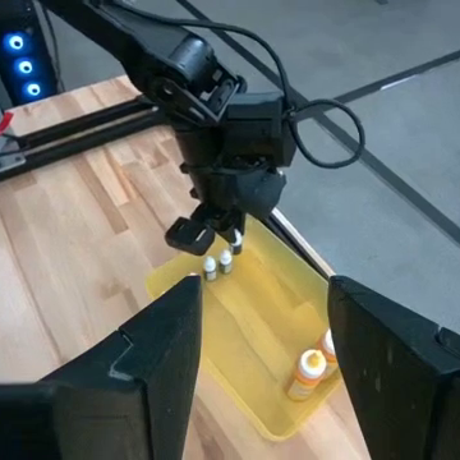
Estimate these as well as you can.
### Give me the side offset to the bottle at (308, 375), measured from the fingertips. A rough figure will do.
Looks like 69 millimeters right.

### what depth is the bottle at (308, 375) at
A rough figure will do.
About 441 millimeters.

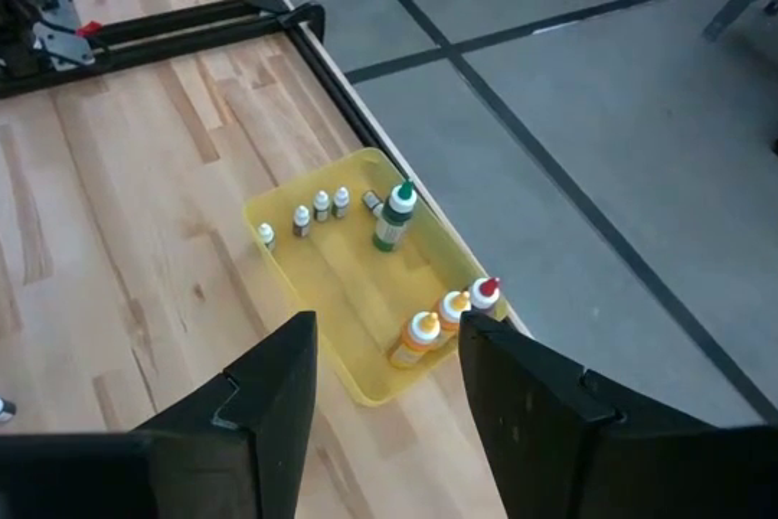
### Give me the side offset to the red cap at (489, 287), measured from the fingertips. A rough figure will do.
Looks like 121 millimeters right.

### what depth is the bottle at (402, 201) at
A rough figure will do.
About 496 millimeters.

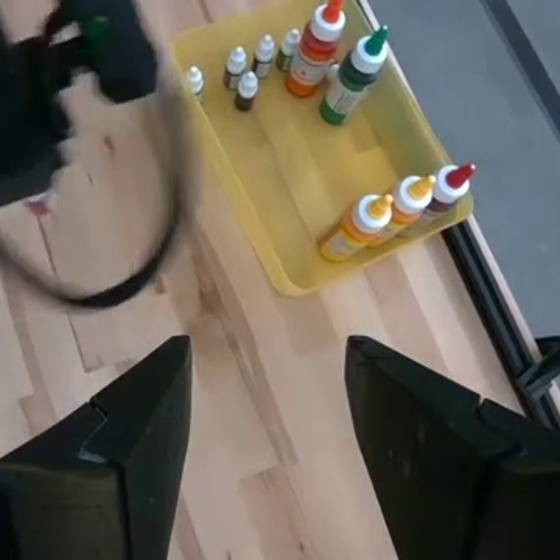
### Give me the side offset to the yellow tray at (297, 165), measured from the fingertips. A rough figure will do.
Looks like 56 millimeters right.

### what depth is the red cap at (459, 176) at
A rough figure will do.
About 397 millimeters.

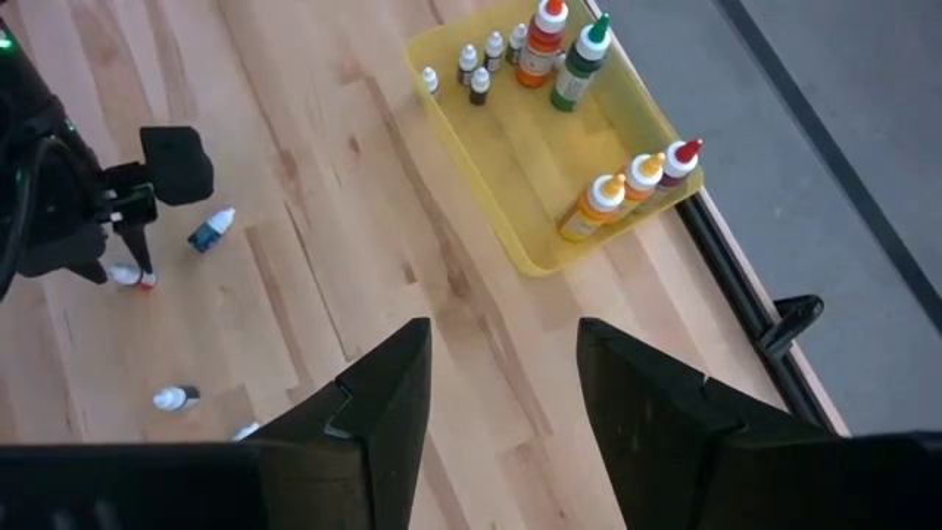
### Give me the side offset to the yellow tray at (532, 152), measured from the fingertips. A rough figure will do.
Looks like 56 millimeters right.

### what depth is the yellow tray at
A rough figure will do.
About 496 millimeters.

